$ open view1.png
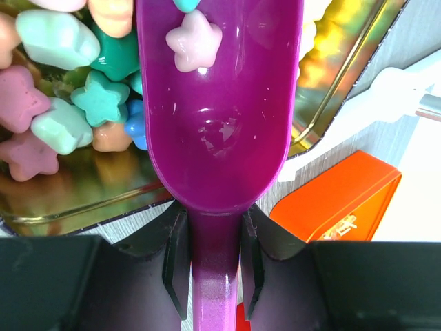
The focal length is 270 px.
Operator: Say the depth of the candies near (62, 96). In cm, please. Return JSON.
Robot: {"result_cm": 12.5}
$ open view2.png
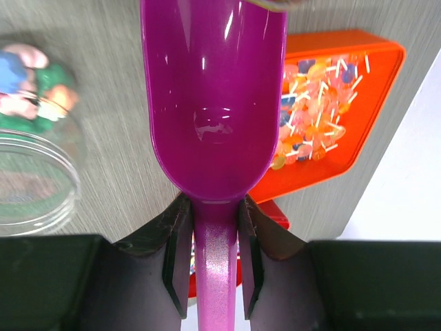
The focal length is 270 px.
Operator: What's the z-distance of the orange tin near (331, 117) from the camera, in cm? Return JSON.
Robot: {"result_cm": 36.7}
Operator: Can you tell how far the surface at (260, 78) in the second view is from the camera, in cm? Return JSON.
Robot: {"result_cm": 12.9}
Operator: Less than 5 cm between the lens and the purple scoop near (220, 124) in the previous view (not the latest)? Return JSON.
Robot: {"result": false}
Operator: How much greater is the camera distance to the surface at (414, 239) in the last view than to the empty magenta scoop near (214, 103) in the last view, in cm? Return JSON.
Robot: {"result_cm": 40.2}
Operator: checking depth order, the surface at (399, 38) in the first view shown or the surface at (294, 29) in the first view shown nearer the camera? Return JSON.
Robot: {"result": "surface at (294, 29) in the first view shown"}
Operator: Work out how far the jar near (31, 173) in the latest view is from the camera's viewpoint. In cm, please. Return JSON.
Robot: {"result_cm": 25.2}
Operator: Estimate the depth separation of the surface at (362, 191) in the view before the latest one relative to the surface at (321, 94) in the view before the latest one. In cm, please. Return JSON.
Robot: {"result_cm": 13.6}
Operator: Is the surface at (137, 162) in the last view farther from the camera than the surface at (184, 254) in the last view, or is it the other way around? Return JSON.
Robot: {"result": "surface at (137, 162) in the last view"}
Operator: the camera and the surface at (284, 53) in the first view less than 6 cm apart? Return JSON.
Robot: {"result": false}
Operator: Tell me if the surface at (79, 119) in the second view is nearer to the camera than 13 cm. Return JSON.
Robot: {"result": false}
